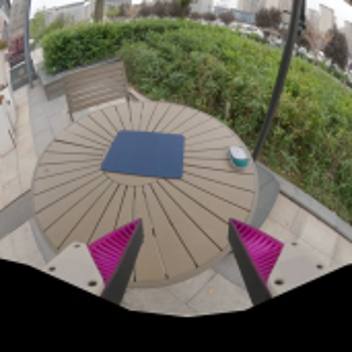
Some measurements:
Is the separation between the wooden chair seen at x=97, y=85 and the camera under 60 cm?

No.

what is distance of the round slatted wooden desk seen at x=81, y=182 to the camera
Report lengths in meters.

0.490 m or so.

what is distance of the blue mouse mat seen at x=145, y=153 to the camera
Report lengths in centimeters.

Around 58.4 cm.

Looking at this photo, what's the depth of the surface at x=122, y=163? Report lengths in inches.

I'd say 21.5 in.

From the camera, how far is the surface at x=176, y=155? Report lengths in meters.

The surface at x=176, y=155 sits about 0.584 m away.

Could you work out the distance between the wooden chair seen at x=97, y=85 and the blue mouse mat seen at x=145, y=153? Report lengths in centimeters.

Somewhere around 84.6 cm.

